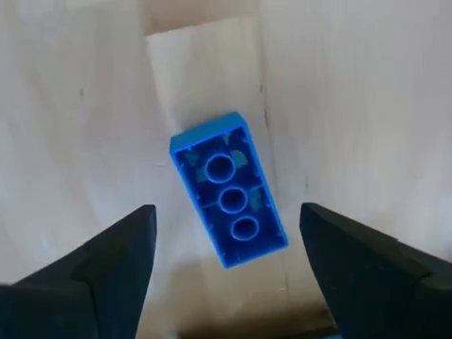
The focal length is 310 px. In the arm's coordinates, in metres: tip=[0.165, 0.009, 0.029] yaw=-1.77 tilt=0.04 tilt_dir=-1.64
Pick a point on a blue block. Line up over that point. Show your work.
Blue block: pixel (213, 152)
Where the gripper would land: (219, 186)
Error right in the image ~ -0.003 m
Error up in the image ~ 0.016 m
Image right, in the arm's axes = (cos(yaw), sin(yaw)) = (cos(-1.77), sin(-1.77)) = (-0.198, -0.980)
Image up, in the arm's axes = (-sin(yaw), cos(yaw)) = (0.980, -0.198)
Move = error right * image right + error up * image up = -0.003 * (-0.198, -0.980) + 0.016 * (0.980, -0.198) = (0.016, 0.000) m
Target = tip + move = (0.165, 0.009) + (0.016, 0.000) = (0.181, 0.009) m
Distance to move = sqrt(0.016**2 + 0.000**2) = 0.016 m
Lined up before the move (within 0.02 m)? 0.016 < 0.02, so yes
